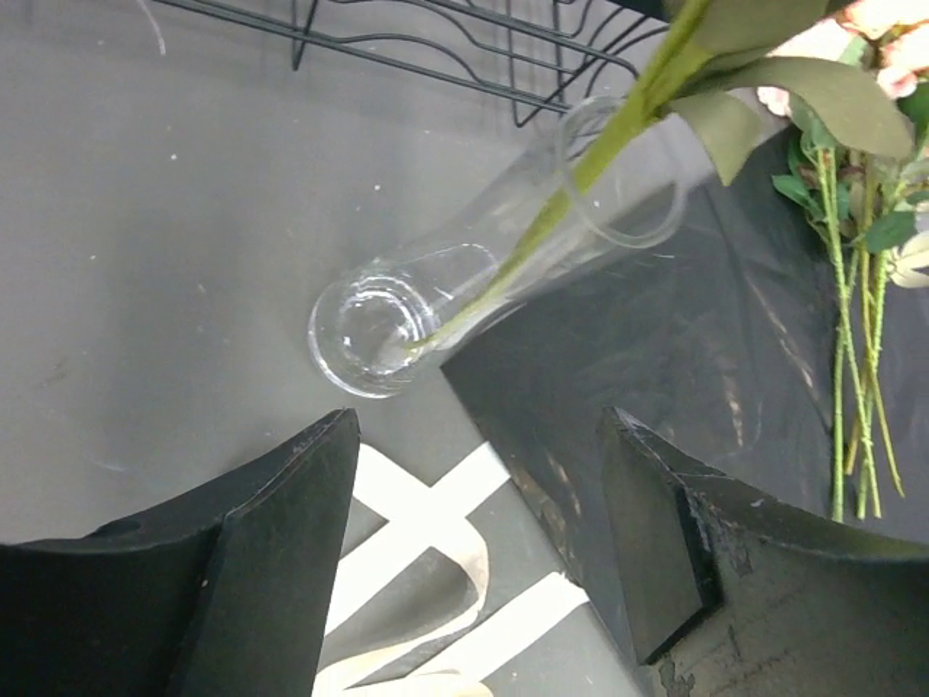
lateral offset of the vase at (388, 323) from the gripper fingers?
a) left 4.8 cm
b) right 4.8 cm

a

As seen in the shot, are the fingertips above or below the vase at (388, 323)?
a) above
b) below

b

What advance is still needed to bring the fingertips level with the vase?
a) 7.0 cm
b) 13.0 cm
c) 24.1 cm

b

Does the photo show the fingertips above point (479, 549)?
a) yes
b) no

a

